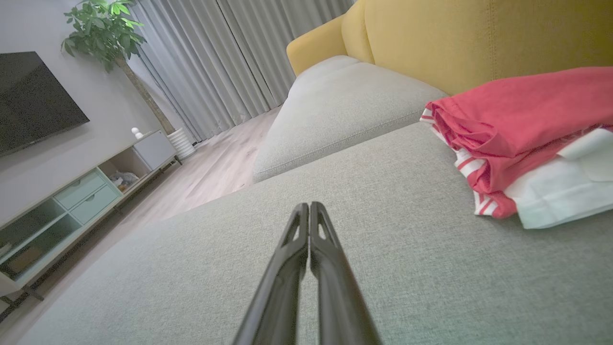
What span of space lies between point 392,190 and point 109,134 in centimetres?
326.5

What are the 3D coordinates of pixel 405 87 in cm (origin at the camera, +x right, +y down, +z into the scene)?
(26.4, -27.9, 62.9)

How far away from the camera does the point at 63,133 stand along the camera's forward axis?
6.838 ft

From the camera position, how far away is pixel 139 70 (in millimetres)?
3255

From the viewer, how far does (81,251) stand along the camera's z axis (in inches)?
73.07

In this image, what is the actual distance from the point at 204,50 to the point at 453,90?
12.098 feet

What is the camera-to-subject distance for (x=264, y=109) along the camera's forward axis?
12.071 feet

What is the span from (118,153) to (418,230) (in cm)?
282.9

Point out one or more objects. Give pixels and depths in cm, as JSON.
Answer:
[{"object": "TV cabinet", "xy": [72, 201], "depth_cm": 172.0}]

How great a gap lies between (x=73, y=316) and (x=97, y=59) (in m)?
3.593

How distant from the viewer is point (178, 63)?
3367 millimetres

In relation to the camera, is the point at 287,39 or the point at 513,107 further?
the point at 287,39

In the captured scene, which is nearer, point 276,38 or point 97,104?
point 97,104

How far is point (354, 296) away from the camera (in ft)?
0.203

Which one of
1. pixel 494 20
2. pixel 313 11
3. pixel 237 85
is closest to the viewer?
pixel 494 20

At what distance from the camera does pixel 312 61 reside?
2.557m

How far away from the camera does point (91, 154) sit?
89.45 inches

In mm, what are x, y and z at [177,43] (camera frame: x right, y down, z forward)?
(-1808, -2075, 3228)
